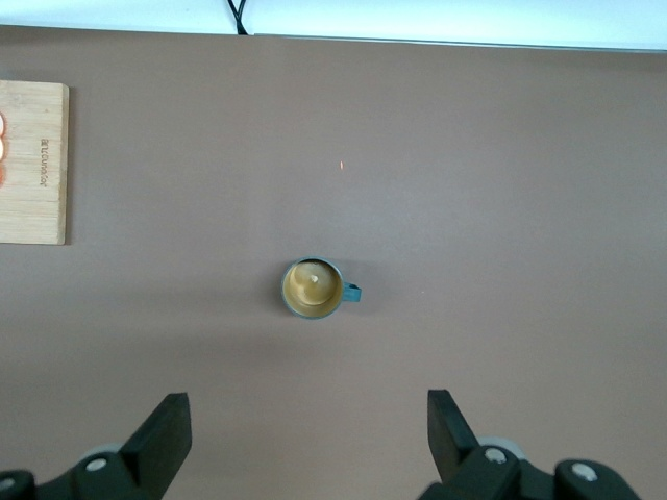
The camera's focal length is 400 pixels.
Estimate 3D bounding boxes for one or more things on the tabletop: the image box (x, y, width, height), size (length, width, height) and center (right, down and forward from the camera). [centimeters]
1. blue mug: [281, 256, 81, 63]; [10.0, 9.1, 6.2]; [-2.6, 5.4, 58.7] cm

